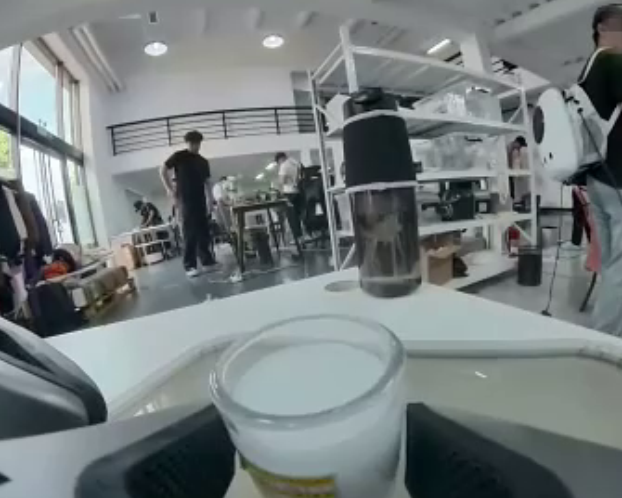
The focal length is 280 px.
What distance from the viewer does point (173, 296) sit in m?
2.576

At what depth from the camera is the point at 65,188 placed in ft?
14.490

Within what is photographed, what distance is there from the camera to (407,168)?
318 mm

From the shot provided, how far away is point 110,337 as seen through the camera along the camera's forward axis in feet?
1.112

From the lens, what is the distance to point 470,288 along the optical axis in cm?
229.1

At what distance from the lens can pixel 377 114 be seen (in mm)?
306

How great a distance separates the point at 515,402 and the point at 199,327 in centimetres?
33.7

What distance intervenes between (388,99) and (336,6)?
2.678 metres

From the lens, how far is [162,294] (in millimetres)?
2730

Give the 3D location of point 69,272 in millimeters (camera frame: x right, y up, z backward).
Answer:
(-2187, -178, -2098)

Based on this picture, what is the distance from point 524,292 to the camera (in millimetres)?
2022

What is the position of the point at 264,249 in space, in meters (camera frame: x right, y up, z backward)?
(-0.668, -0.010, -4.009)

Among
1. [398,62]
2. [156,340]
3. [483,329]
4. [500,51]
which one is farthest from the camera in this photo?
[500,51]

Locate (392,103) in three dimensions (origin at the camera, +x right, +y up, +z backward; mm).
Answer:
(97, 177, -314)

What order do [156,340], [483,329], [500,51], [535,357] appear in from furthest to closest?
[500,51] → [156,340] → [483,329] → [535,357]

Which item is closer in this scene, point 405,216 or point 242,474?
point 242,474

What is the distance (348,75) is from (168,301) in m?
2.339

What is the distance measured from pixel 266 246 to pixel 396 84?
8.764 feet

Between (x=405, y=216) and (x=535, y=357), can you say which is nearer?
(x=535, y=357)

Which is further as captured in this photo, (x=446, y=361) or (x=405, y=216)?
(x=405, y=216)

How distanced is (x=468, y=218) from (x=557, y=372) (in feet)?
7.802

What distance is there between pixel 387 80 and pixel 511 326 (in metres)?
2.444

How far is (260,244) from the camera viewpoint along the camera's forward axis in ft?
13.123
